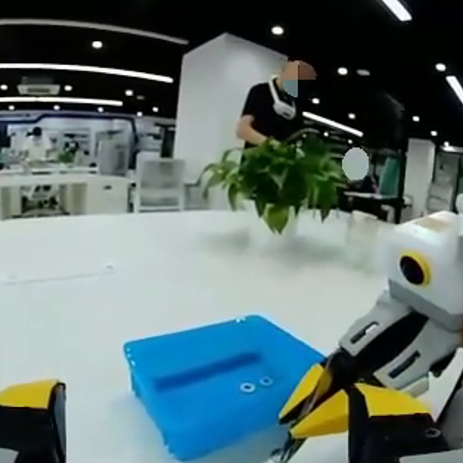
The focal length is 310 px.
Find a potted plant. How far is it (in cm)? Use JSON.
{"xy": [292, 176], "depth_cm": 73.1}
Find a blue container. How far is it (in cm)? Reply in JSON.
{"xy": [214, 384], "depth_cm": 30.2}
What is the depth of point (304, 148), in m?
0.76
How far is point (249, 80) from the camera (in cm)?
315.8
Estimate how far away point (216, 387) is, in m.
0.30
